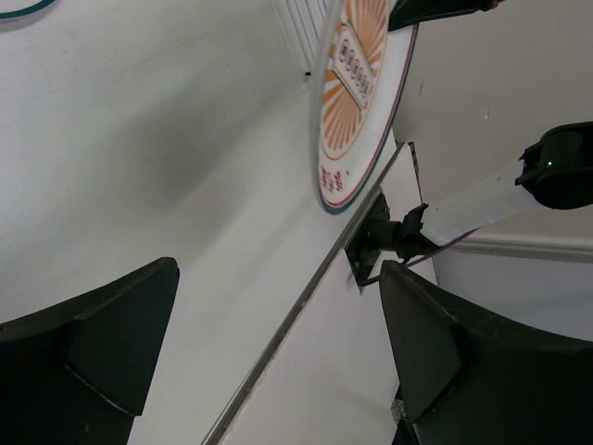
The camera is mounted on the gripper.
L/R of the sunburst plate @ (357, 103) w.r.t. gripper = Right
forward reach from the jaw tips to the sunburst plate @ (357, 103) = 13.1cm
